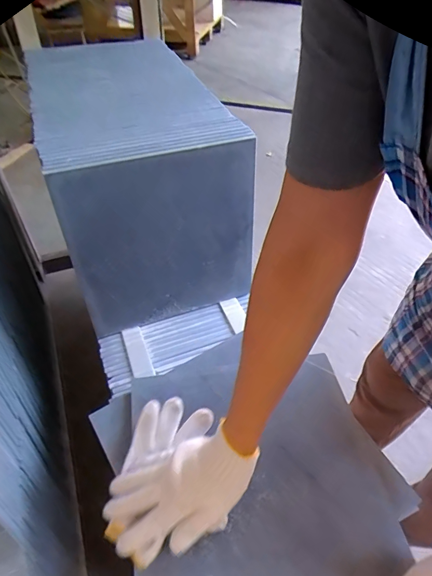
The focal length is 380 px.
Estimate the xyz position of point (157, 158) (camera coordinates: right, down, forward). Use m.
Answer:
(-0.086, -0.191, 0.557)

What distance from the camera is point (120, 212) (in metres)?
0.559

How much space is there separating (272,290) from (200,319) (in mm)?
377

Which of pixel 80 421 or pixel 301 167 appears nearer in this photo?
pixel 301 167

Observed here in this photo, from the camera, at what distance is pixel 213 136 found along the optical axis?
23.32 inches

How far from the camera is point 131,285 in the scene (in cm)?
64.2

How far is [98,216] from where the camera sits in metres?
0.551

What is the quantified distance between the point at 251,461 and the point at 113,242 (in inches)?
14.40

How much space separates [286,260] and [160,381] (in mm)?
324

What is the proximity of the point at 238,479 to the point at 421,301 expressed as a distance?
0.364m

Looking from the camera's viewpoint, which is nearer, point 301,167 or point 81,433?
point 301,167

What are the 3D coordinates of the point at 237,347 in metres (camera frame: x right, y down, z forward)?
(0.034, 0.094, 0.601)

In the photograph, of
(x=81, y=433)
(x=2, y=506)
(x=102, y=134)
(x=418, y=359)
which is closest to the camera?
(x=2, y=506)

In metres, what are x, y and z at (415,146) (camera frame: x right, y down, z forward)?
(0.119, -0.085, 0.227)

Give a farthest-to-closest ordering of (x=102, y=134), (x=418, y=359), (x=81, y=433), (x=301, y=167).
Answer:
(x=81, y=433) → (x=102, y=134) → (x=418, y=359) → (x=301, y=167)

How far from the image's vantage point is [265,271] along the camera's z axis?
368 mm

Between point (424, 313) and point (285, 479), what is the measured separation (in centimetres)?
30.5

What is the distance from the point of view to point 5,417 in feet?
1.831

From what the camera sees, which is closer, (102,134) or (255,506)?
(255,506)

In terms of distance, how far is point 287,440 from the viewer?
50.9 cm

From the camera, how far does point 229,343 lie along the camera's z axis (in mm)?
613

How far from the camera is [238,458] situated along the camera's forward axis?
41.2 centimetres
